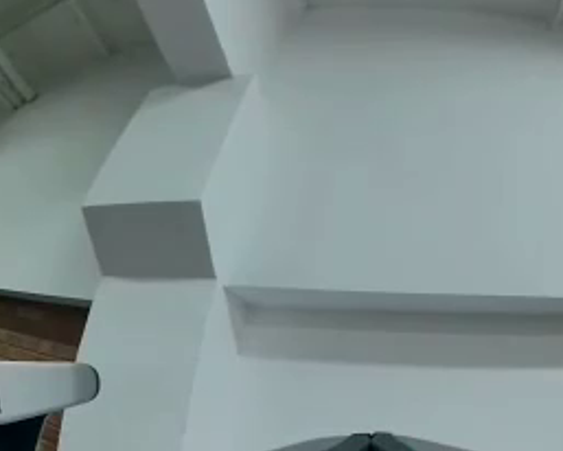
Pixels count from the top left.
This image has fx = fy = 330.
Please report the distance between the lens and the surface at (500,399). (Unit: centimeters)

64 cm

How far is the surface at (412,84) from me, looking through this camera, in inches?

47 in

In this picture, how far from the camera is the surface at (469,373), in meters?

0.71 m

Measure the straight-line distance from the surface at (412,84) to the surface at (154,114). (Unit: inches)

37 in

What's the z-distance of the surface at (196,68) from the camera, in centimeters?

113 cm

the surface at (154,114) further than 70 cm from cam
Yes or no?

yes

